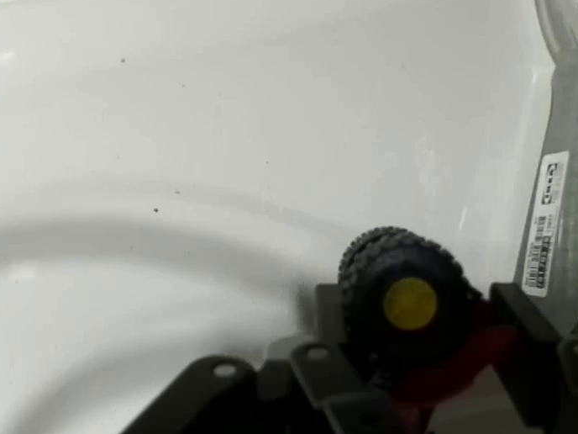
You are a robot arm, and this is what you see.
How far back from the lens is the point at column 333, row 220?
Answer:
The point at column 333, row 220 sits about 9.0 inches away.
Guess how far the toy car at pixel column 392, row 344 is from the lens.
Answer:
6.0 inches, roughly.
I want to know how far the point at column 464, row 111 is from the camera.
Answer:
I'd estimate 9.9 inches.
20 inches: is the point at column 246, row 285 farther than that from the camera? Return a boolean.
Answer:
False
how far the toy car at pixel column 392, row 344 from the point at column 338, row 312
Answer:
It comes to 0.7 inches.
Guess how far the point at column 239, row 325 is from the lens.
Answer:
Around 8.4 inches.
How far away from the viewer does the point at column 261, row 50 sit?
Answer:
Around 8.5 inches.
